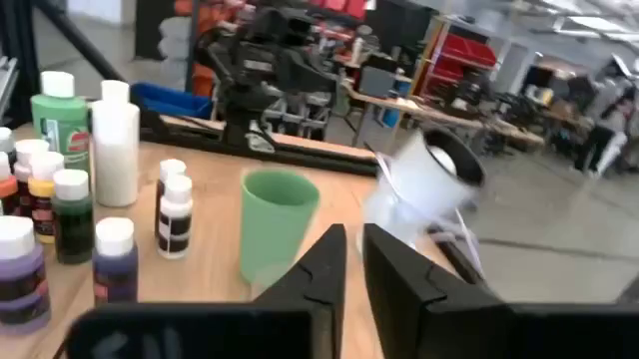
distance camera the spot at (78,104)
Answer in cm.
I'd say 37.0 cm.
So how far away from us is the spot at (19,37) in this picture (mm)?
Its depth is about 514 mm.
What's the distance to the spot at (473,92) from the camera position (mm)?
It's roughly 2745 mm from the lens.
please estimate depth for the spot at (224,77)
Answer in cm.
I'd estimate 64.6 cm.
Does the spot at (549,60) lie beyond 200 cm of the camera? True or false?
true
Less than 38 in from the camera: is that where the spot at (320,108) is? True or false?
false
